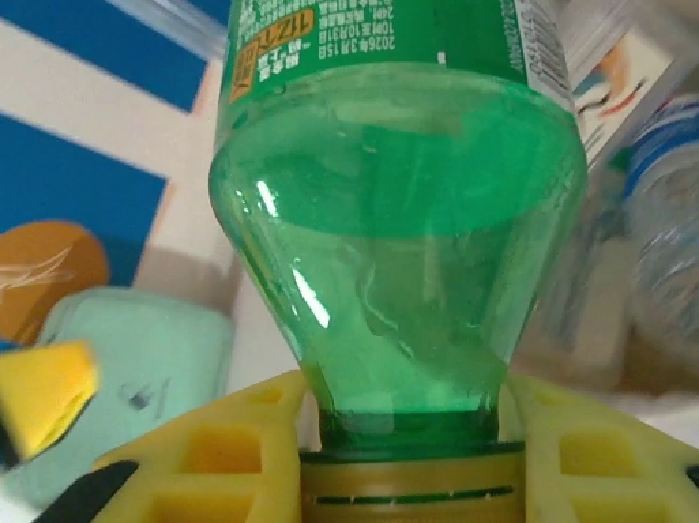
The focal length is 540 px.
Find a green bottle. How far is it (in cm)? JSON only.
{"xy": [398, 177], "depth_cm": 6.5}
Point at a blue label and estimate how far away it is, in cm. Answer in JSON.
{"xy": [688, 120], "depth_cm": 24.4}
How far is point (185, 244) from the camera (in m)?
0.833
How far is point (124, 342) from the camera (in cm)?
66.5
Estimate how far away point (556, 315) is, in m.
0.261
